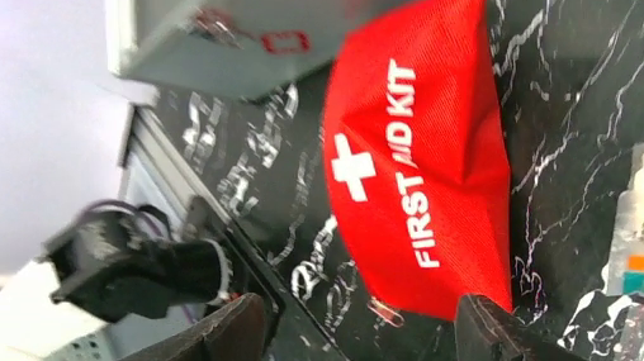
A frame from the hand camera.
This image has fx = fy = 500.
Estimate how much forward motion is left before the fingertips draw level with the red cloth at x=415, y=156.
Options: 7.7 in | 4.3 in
4.3 in
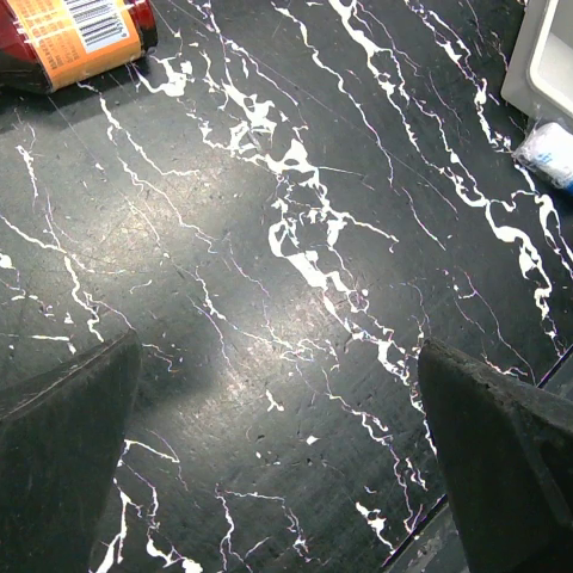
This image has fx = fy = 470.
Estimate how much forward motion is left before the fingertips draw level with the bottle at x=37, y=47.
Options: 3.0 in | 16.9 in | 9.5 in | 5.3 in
5.3 in
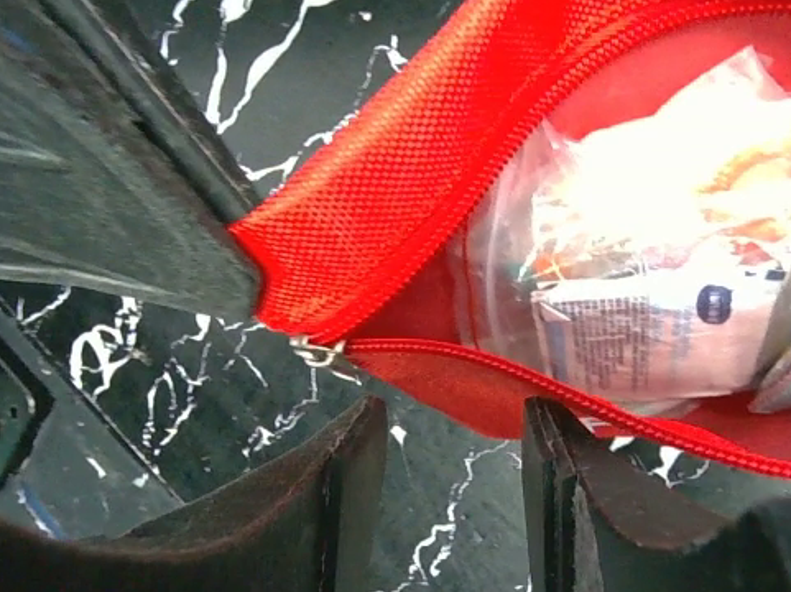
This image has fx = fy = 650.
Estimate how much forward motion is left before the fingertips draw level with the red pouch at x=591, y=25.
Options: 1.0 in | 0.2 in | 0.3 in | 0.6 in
1.0 in
